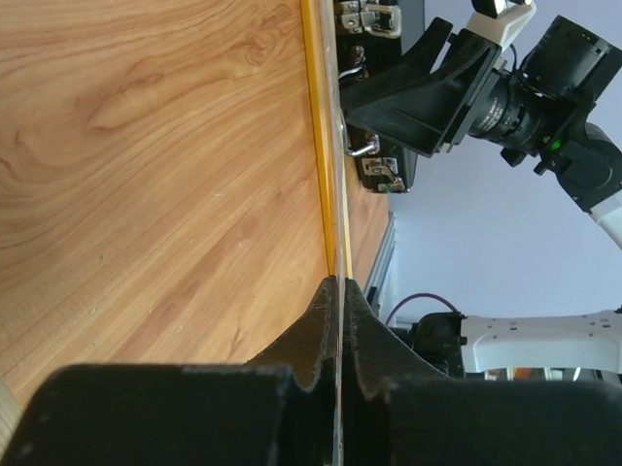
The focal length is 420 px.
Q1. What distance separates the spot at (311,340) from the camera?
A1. 0.089 meters

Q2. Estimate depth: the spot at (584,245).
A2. 0.738 meters

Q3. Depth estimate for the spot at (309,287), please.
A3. 0.396 meters

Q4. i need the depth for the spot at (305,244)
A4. 0.376 meters

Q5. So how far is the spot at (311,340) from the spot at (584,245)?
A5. 0.824 meters

